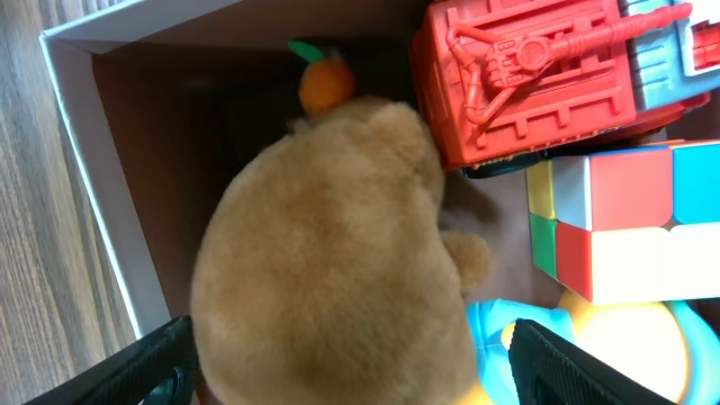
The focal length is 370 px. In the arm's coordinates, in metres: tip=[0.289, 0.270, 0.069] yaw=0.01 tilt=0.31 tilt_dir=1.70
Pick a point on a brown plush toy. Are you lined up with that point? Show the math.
Brown plush toy: at (333, 275)
Where the gripper would land: (355, 335)
Error right in the image ~ -0.006 m
Error up in the image ~ 0.017 m
Image right, in the arm's axes = (cos(yaw), sin(yaw)) = (cos(0.01), sin(0.01)) = (1.000, 0.010)
Image up, in the arm's axes = (-sin(yaw), cos(yaw)) = (-0.010, 1.000)
Move = error right * image right + error up * image up = -0.006 * (1.000, 0.010) + 0.017 * (-0.010, 1.000) = (-0.006, 0.017) m
Target = tip + move = (0.289, 0.270) + (-0.006, 0.017) = (0.283, 0.287) m
Distance to move = sqrt((-0.006)**2 + 0.017**2) = 0.018 m
Lined up (within 0.02 m)? 0.018 < 0.02, so yes
